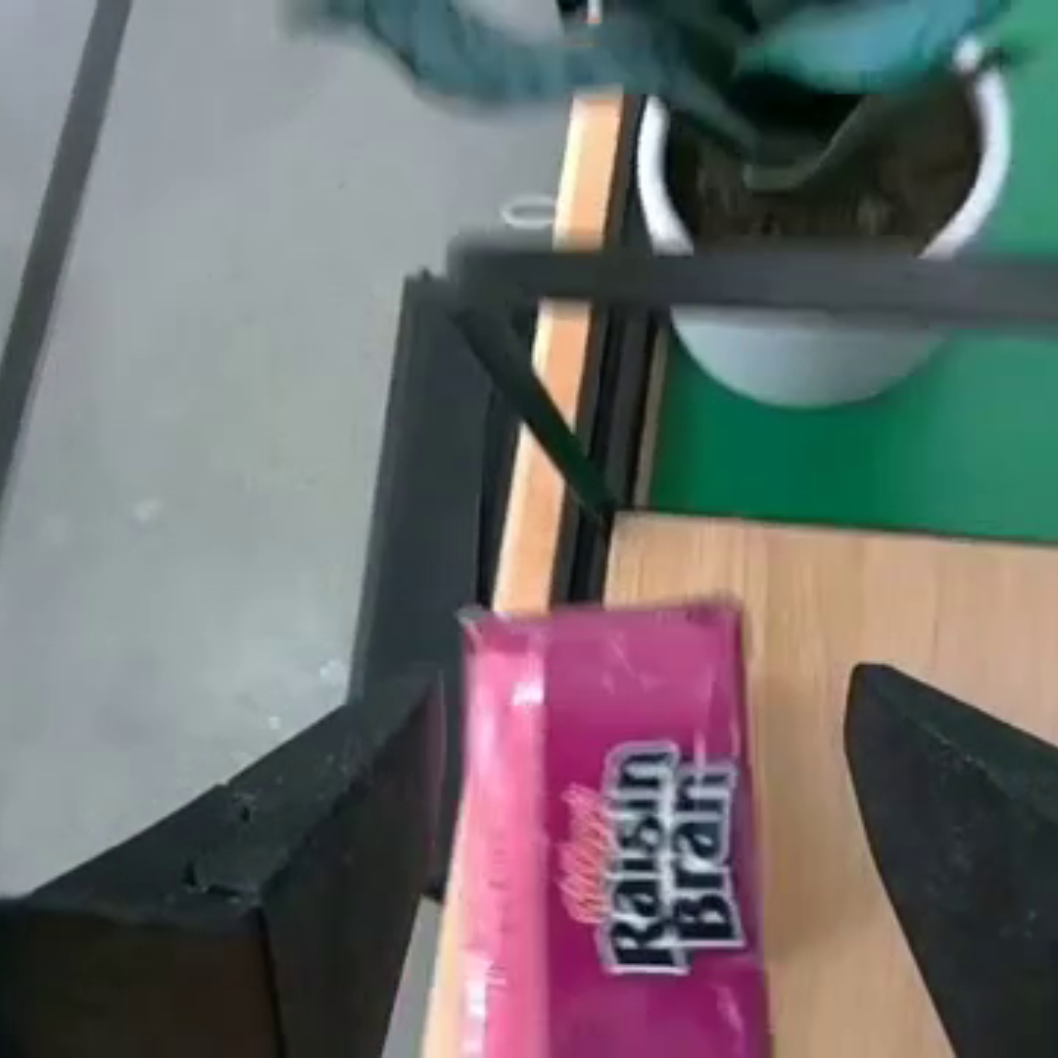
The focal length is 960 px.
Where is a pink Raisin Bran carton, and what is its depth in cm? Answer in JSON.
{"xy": [612, 824], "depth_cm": 13.0}
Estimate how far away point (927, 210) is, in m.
0.247
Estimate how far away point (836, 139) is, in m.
0.210
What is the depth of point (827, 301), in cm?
12.7
